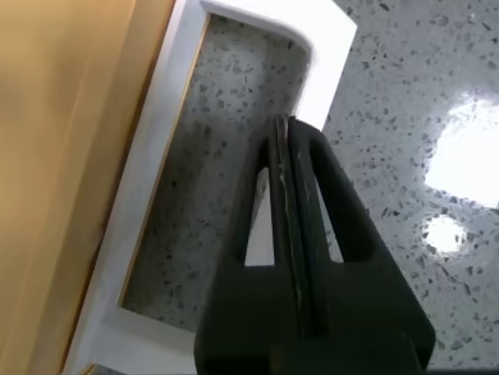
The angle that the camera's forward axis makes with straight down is 10 degrees.
